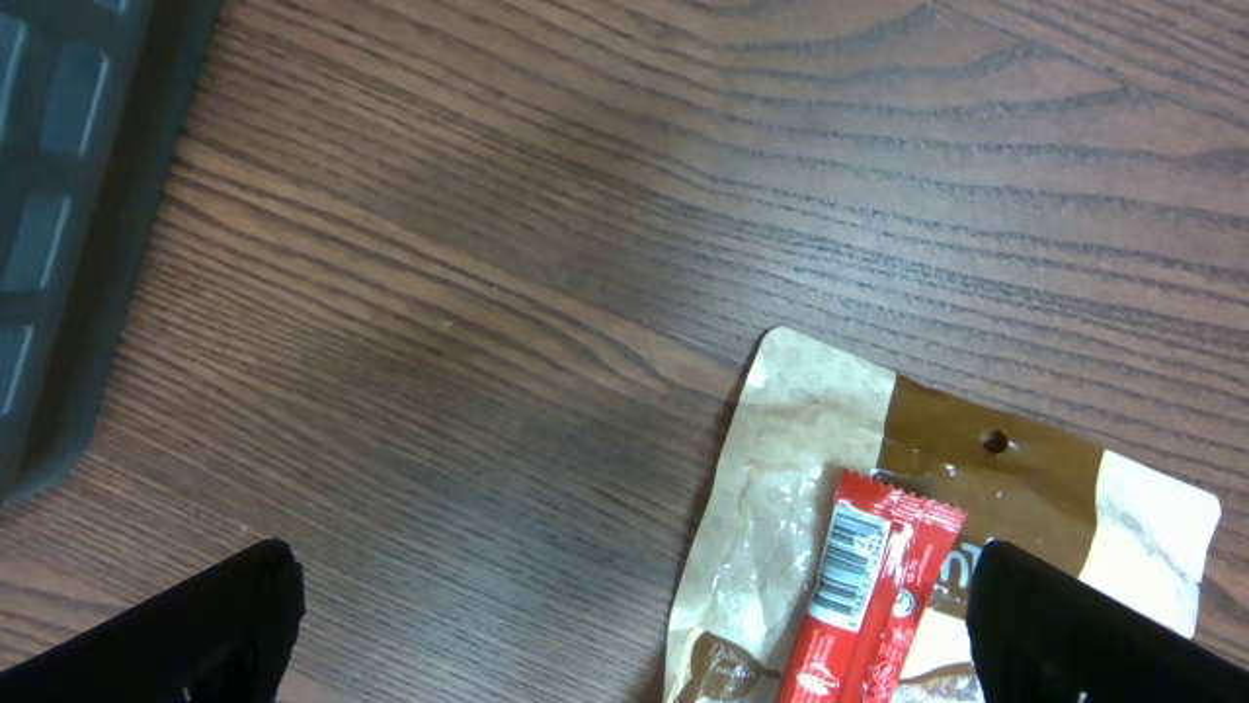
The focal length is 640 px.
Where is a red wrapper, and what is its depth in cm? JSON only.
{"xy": [890, 528], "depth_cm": 17.2}
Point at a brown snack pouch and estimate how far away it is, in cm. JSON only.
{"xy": [834, 416], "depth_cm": 19.3}
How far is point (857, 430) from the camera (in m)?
0.191
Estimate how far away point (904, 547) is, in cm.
17.2
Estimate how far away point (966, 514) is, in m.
0.185
